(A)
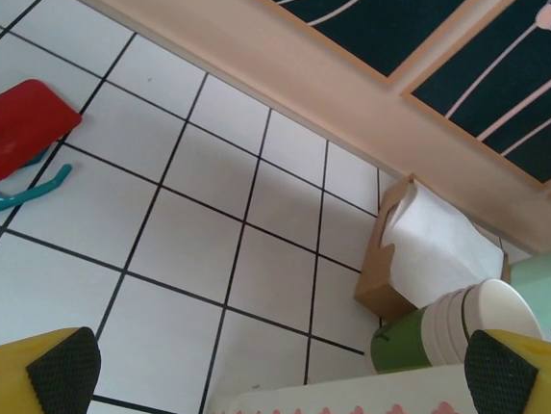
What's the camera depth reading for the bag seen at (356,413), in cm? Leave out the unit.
17.8

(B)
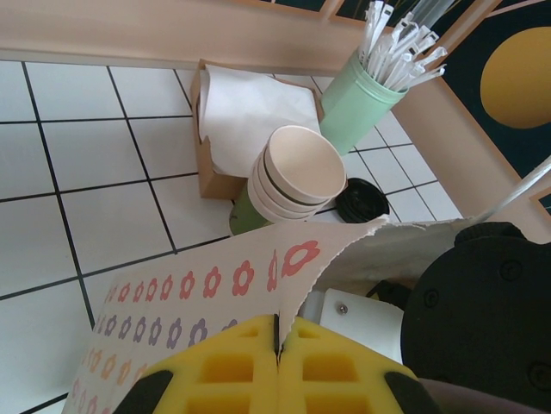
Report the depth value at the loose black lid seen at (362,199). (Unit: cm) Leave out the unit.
56.0

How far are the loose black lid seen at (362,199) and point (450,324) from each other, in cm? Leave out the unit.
46.8

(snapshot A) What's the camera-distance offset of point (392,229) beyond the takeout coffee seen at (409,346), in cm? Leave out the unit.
12.6

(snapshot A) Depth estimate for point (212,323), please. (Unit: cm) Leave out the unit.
35.6

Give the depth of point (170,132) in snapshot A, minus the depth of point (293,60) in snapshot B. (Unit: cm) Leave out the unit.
-27.3

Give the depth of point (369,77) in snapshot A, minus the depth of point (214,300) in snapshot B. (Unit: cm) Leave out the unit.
39.6

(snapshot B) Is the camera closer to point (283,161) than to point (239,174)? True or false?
True.

